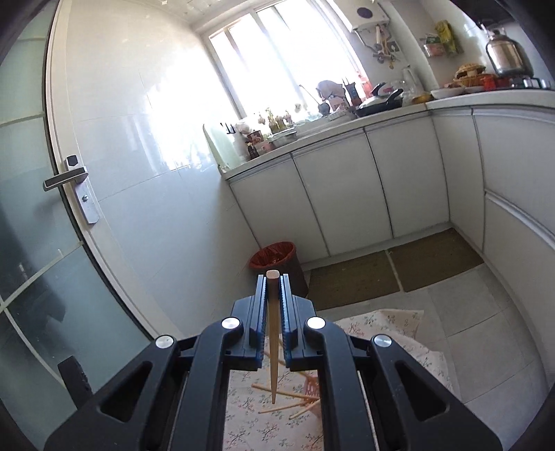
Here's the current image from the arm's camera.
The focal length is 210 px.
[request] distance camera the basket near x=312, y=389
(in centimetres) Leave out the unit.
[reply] 34.8
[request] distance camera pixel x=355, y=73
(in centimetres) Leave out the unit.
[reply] 122.9
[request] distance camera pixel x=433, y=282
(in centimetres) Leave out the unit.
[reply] 78.6
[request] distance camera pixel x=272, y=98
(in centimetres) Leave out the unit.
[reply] 151.3
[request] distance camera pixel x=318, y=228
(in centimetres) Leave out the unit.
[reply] 120.5
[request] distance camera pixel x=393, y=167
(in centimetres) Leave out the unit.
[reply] 94.8
